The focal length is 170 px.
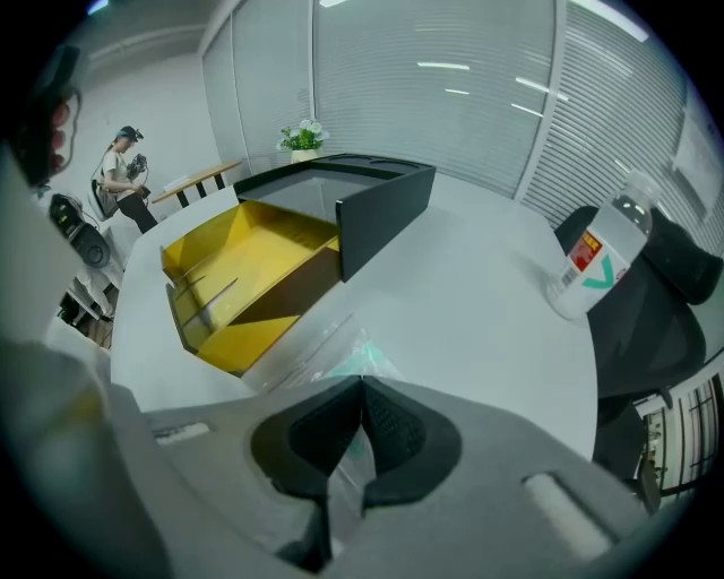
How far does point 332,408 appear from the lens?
69 mm

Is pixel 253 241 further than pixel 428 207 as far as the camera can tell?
No

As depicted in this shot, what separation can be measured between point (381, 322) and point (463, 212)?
332 millimetres

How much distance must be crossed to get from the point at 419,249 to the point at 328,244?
13.3 cm

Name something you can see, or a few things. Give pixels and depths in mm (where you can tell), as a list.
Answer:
- clear packet (330, 343)
- yellow drawer (225, 334): 84 mm

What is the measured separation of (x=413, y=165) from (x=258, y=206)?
267mm

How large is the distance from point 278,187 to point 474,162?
2.477ft

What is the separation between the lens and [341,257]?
5.91 inches

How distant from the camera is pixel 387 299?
160mm

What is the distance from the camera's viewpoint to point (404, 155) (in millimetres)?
672

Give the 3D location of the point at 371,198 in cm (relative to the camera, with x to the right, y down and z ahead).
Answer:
(0.8, -8.4, 14.2)

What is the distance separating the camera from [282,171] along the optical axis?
232mm

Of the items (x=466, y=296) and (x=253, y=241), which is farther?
(x=253, y=241)

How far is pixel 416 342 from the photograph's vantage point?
0.131m

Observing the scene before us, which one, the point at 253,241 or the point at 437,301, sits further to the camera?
the point at 253,241

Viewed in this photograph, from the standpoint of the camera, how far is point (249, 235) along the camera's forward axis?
22.6cm

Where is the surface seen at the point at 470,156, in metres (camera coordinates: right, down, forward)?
(0.435, -0.547, 0.517)

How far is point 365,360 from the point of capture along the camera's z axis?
0.401 ft
